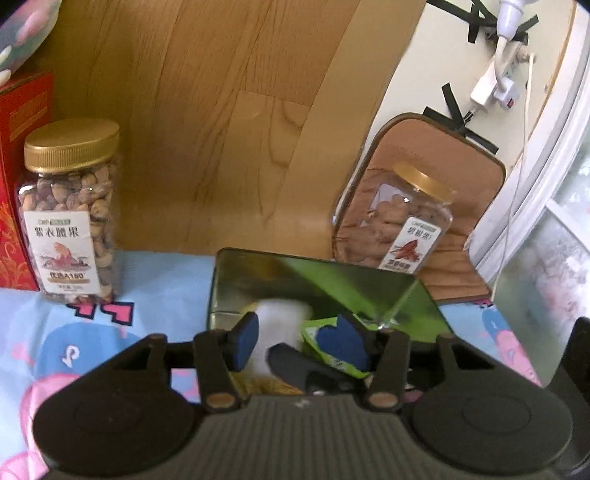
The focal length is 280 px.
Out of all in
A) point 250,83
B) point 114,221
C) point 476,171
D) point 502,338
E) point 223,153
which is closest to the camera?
point 114,221

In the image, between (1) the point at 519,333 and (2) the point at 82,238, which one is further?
(1) the point at 519,333

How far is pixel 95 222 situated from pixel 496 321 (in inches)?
23.23

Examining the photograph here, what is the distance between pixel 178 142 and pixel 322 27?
0.665ft

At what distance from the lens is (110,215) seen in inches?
7.12

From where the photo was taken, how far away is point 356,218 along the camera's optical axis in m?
0.39

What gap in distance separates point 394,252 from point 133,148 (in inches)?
13.12

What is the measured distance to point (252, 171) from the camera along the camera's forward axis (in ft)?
1.06

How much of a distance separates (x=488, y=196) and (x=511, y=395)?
1.847 ft

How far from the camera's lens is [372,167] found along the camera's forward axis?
1.159ft

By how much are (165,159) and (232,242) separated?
13.6cm

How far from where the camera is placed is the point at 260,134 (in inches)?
11.52

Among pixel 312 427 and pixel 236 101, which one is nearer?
pixel 312 427

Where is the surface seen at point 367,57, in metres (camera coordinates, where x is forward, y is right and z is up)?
(0.253, 0.076, 0.228)

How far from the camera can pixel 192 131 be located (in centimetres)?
26.3

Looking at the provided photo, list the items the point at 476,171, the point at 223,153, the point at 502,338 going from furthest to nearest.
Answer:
the point at 476,171
the point at 502,338
the point at 223,153

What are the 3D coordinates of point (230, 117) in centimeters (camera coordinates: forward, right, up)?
(26.7, -7.9, 14.8)

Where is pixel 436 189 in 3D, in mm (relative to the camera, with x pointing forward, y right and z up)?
(293, 160, 76)

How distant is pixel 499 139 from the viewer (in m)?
0.39

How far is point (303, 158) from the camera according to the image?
331 millimetres

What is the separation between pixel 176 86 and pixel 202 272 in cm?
20.4

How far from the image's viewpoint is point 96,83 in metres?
0.18
